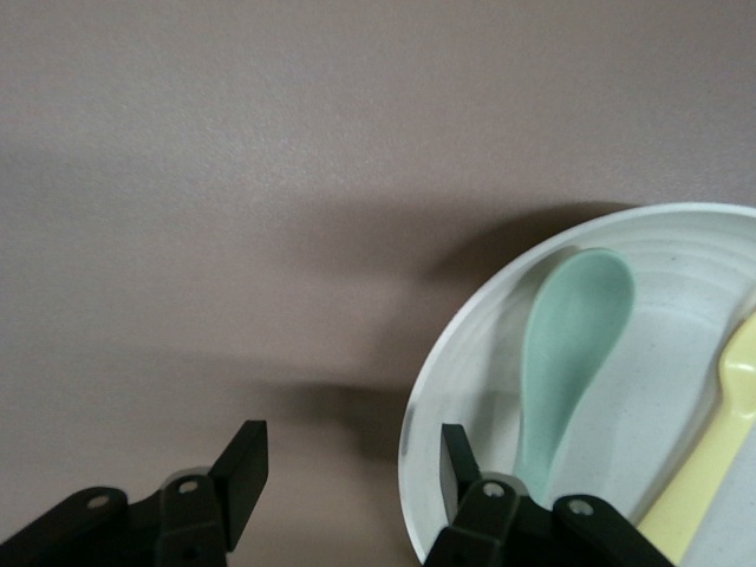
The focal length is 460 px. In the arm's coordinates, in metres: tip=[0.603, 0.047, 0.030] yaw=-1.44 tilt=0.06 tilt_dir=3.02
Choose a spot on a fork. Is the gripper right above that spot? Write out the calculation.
Fork: at (721, 449)
Where the gripper would land: (358, 423)
Gap right in the image ≈ 0.151 m
Gap up in the image ≈ -0.012 m
Image right, in the arm's axes = (cos(yaw), sin(yaw)) = (cos(-1.44), sin(-1.44)) = (0.130, -0.991)
Image up, in the arm's axes = (-sin(yaw), cos(yaw)) = (0.991, 0.130)
Move = gap right × image right + gap up × image up = 0.151 × (0.130, -0.991) + (-0.012) × (0.991, 0.130) = (0.008, -0.151) m
New position = tip + move = (0.603, 0.047) + (0.008, -0.151) = (0.611, -0.104) m
Distance to move = √(0.008² + (-0.151)²) = 0.151 m
Lined up (within 0.02 m)? 0.151 ≥ 0.02, so no
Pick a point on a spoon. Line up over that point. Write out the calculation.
Spoon: at (573, 343)
Where the gripper would land: (358, 423)
Gap right in the image ≈ 0.086 m
Gap up in the image ≈ 0.037 m
Image right, in the arm's axes = (cos(yaw), sin(yaw)) = (cos(-1.44), sin(-1.44)) = (0.130, -0.991)
Image up, in the arm's axes = (-sin(yaw), cos(yaw)) = (0.991, 0.130)
Move = gap right × image right + gap up × image up = 0.086 × (0.130, -0.991) + 0.037 × (0.991, 0.130) = (0.048, -0.080) m
New position = tip + move = (0.603, 0.047) + (0.048, -0.080) = (0.651, -0.033) m
Distance to move = √(0.048² + (-0.080)²) = 0.093 m
Lined up already (within 0.02 m)? 0.093 ≥ 0.02, so no
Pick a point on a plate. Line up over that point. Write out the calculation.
Plate: at (685, 272)
Where the gripper would land: (358, 423)
Gap right in the image ≈ 0.132 m
Gap up in the image ≈ 0.063 m
Image right, in the arm's axes = (cos(yaw), sin(yaw)) = (cos(-1.44), sin(-1.44)) = (0.130, -0.991)
Image up, in the arm's axes = (-sin(yaw), cos(yaw)) = (0.991, 0.130)
Move = gap right × image right + gap up × image up = 0.132 × (0.130, -0.991) + 0.063 × (0.991, 0.130) = (0.080, -0.123) m
New position = tip + move = (0.603, 0.047) + (0.080, -0.123) = (0.683, -0.076) m
Distance to move = √(0.080² + (-0.123)²) = 0.147 m
Lined up already (within 0.02 m)? 0.147 ≥ 0.02, so no
